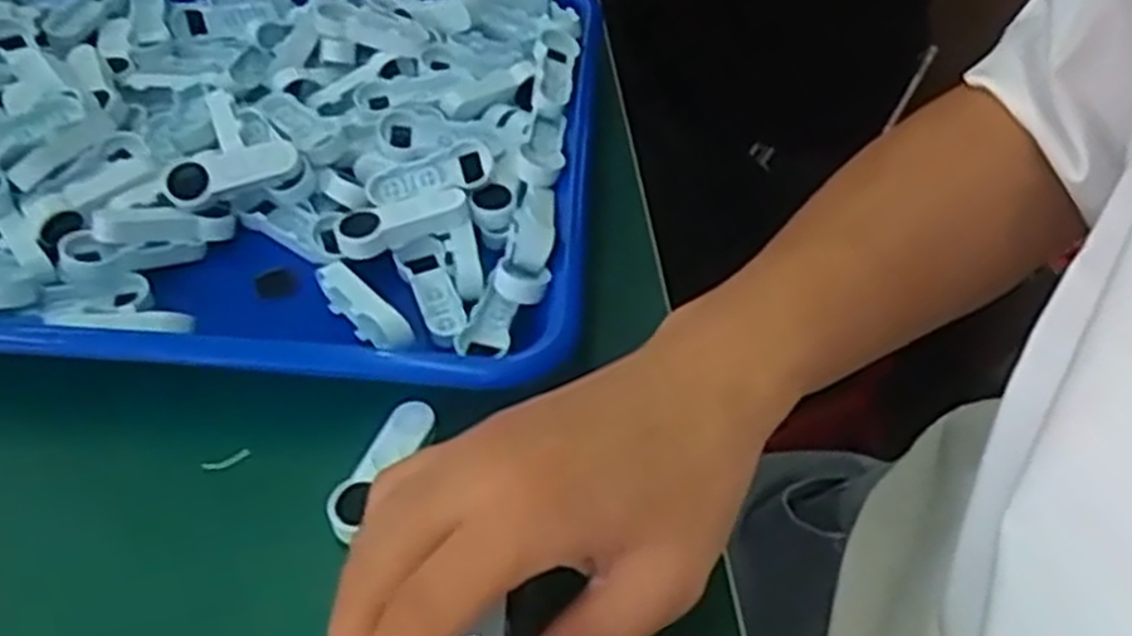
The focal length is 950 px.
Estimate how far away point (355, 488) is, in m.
0.303
